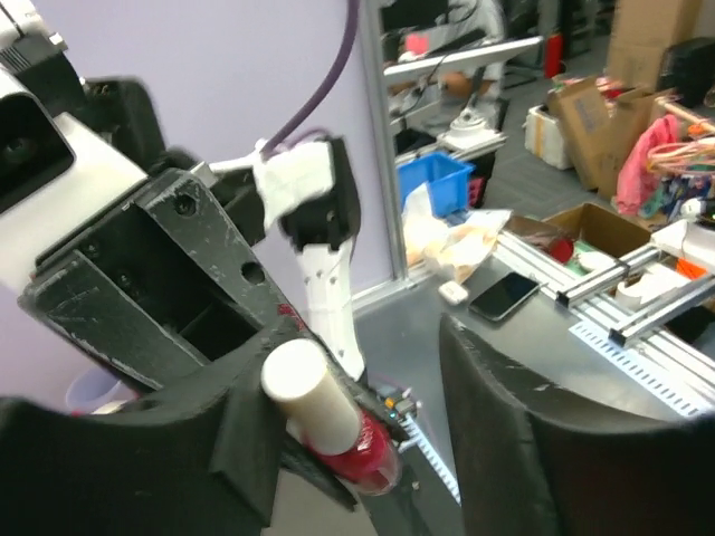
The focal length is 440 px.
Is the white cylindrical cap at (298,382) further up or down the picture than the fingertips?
Down.
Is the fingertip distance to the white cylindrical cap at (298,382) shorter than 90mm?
Yep.
